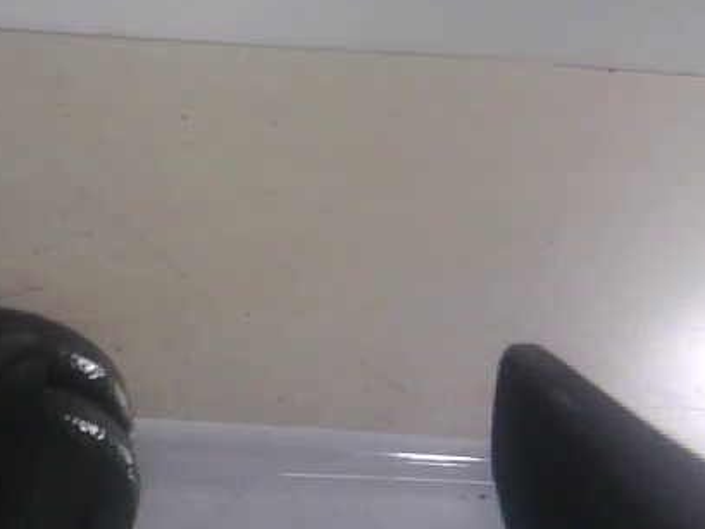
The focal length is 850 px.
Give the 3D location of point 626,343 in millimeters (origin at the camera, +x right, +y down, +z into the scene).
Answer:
(152, 43, 493)

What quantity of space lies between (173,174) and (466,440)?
181mm

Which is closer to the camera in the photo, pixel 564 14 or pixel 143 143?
pixel 143 143

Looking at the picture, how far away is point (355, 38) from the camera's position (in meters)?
0.552

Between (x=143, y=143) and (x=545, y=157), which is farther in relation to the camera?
(x=545, y=157)

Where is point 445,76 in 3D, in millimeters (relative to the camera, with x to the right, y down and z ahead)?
(68, -137, 615)

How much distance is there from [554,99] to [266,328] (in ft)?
1.325

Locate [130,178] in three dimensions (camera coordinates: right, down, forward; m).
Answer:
(-0.103, -0.040, 0.384)

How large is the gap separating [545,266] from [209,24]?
0.242 meters

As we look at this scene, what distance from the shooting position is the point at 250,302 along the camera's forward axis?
1.213 ft

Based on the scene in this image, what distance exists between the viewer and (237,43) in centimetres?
50.8

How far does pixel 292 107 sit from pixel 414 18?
125 millimetres

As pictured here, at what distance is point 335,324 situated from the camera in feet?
1.270

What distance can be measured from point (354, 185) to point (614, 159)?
269mm

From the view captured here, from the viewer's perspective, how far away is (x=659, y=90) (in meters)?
0.787

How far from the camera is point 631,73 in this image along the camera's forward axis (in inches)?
29.53

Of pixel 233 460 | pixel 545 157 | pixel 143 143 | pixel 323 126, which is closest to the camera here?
pixel 233 460

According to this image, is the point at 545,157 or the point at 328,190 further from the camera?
the point at 545,157

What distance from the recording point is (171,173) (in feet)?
1.316

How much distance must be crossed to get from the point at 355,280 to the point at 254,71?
6.27 inches

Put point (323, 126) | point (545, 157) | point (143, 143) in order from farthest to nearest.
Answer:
1. point (545, 157)
2. point (323, 126)
3. point (143, 143)

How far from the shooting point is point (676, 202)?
647 mm

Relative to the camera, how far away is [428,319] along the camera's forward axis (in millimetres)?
423
